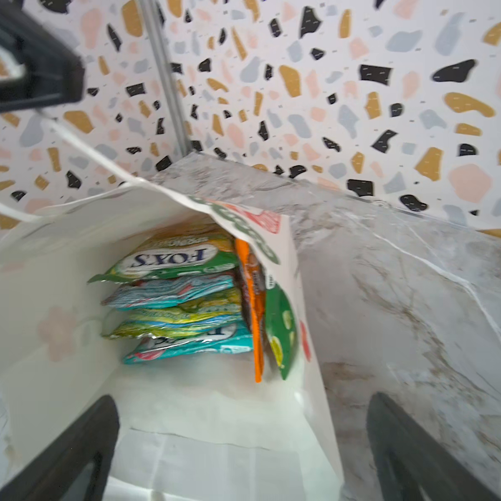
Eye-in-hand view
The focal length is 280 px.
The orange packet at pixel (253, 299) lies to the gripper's right.
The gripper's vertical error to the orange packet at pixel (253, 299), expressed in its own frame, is 3 inches down.
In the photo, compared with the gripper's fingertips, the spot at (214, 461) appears lower.
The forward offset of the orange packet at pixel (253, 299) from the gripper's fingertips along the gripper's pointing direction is 6 inches.
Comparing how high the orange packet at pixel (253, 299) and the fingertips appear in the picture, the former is higher.
